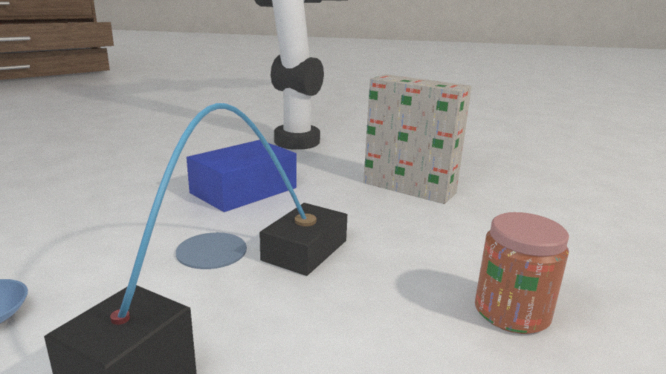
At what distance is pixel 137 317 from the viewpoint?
0.425m

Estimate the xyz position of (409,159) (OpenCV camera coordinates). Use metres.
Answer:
(0.138, -0.050, 0.883)

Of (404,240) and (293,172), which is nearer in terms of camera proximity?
(404,240)

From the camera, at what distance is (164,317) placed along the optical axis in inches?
16.74

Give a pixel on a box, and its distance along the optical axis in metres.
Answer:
(415,136), 0.862 metres

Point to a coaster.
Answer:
(211, 251)

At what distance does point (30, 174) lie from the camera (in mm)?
937

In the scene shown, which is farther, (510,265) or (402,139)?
(402,139)

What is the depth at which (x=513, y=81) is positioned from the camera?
2104 millimetres

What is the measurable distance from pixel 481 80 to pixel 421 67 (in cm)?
38.4

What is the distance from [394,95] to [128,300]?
59.1 centimetres

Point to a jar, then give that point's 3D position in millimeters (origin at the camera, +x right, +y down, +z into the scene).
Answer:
(522, 271), at (199, 90, 515)

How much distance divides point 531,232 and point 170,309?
14.74 inches

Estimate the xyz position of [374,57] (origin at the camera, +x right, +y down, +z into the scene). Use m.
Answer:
(0.225, -0.706, 2.664)

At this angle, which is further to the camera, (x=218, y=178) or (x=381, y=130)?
(x=381, y=130)

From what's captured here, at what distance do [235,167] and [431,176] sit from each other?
0.343 meters

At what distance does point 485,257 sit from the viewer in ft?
1.819

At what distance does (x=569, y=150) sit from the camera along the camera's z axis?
1.201m

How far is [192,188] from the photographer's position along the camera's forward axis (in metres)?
0.868

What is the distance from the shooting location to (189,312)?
443mm
